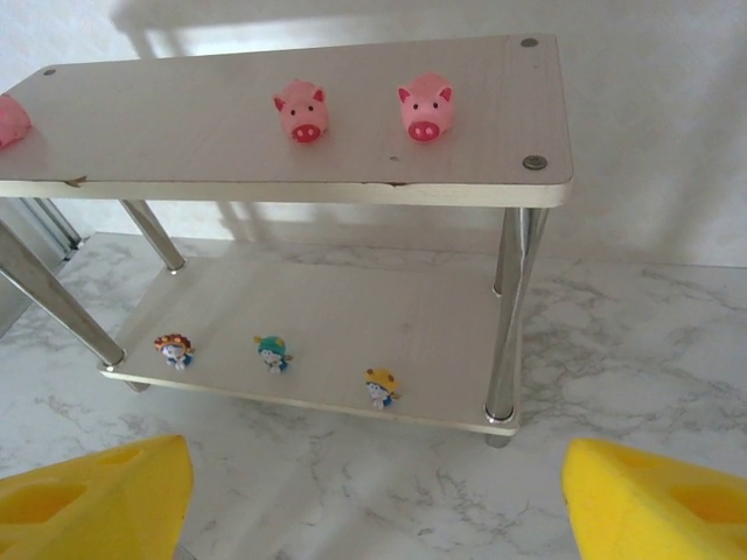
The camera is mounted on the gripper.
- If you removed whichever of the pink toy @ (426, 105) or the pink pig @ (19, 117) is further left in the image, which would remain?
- the pink toy
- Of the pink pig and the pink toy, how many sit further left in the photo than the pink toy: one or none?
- one
